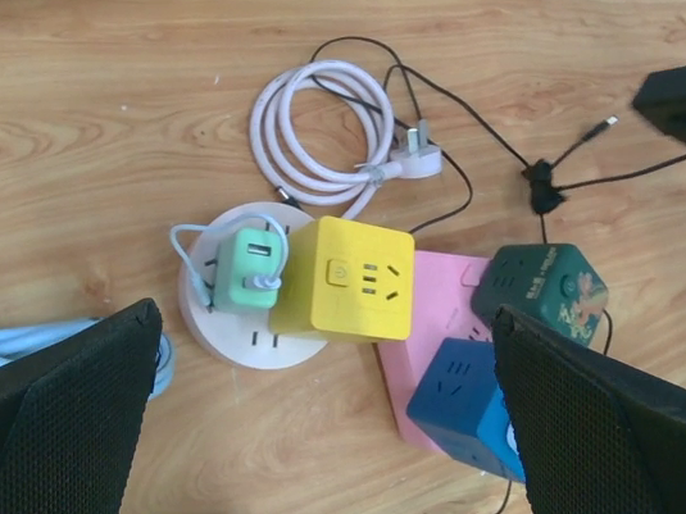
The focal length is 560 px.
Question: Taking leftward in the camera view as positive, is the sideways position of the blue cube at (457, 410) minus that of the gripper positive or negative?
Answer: negative

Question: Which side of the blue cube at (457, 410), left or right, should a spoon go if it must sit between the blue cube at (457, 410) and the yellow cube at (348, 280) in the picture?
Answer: left

